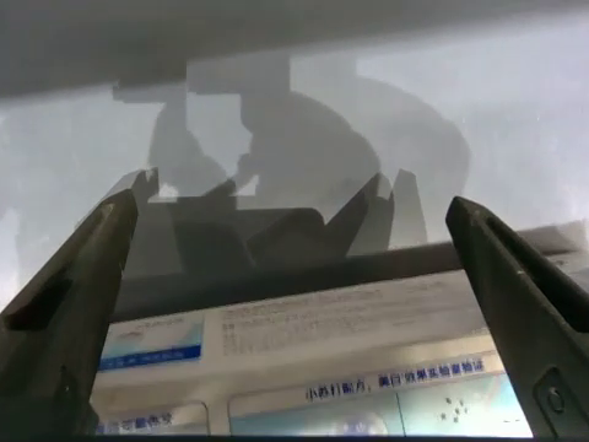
Which object has the greater depth, the spot at pixel (490, 294) or the spot at pixel (184, 128)?
the spot at pixel (184, 128)
Find the depth of the spot at pixel (547, 69).
174 millimeters
How far away from the viewer does the spot at pixel (556, 178) sit?
171 millimeters
Which is closer to where the photo was taken from, the spot at pixel (533, 210) or the spot at pixel (414, 311)?
the spot at pixel (414, 311)
How far into the scene is the spot at pixel (438, 119), counting from the camera?
165 millimeters
Can you estimate how far the spot at pixel (533, 210) is from the spot at pixel (184, 128)?
143 millimeters
What's the distance between the spot at pixel (556, 178) and the spot at pixel (414, 311)?
95 millimeters
